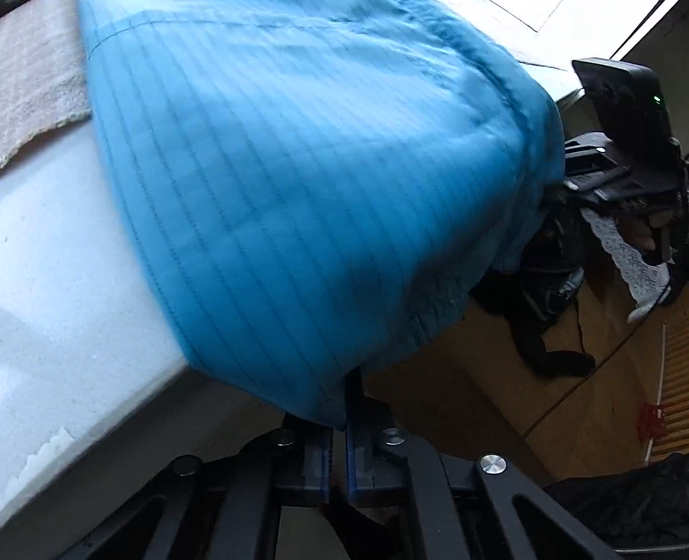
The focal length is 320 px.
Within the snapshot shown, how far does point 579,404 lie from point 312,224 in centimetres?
90.7

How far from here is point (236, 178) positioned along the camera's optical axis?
57 millimetres

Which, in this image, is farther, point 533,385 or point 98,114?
point 533,385

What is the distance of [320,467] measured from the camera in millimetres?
67

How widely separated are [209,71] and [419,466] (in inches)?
4.21

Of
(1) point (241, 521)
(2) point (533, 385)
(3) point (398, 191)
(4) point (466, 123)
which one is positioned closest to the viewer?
(1) point (241, 521)

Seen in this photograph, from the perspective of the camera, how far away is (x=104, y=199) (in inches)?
2.42

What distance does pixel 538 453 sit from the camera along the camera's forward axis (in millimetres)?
532

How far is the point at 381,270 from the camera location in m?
0.067

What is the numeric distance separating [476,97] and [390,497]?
0.135 m

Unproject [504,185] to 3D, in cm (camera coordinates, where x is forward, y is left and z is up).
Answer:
(9.3, -5.2, 3.1)

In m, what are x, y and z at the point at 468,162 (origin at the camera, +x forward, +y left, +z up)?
(0.082, -0.035, 0.034)

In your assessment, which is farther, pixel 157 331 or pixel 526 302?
pixel 526 302

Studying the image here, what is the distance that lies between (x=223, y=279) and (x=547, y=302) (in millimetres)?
744

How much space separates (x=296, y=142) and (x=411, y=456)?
7.5 centimetres

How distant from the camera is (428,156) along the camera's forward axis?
0.076 meters

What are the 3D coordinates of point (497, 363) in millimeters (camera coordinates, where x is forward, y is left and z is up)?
(583, -311, -167)

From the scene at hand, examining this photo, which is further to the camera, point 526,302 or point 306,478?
point 526,302

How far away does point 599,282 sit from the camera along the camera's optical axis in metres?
0.863

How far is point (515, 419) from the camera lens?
54.4 centimetres

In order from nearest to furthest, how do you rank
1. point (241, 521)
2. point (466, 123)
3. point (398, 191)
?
point (241, 521) → point (398, 191) → point (466, 123)

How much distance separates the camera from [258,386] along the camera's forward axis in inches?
2.39
